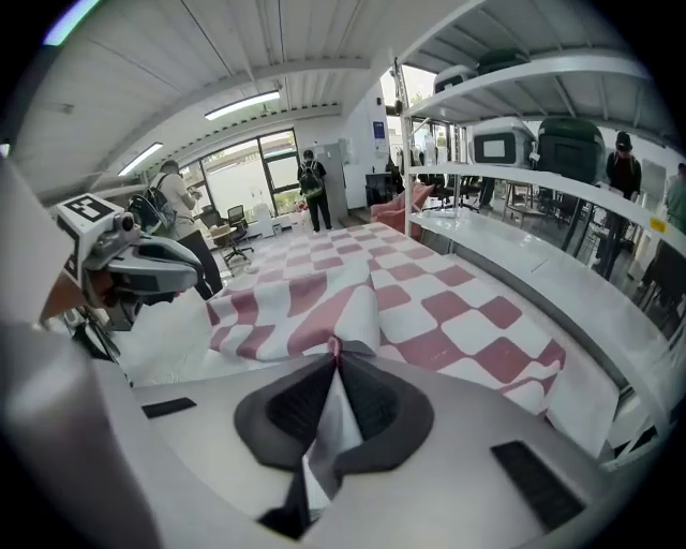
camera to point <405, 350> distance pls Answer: roughly 22.0 centimetres
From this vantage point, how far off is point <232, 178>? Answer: roughly 331.5 centimetres
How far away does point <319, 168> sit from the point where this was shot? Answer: roughly 292.4 centimetres
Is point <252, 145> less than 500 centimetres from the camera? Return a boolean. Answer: true
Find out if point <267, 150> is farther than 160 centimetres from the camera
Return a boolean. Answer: true
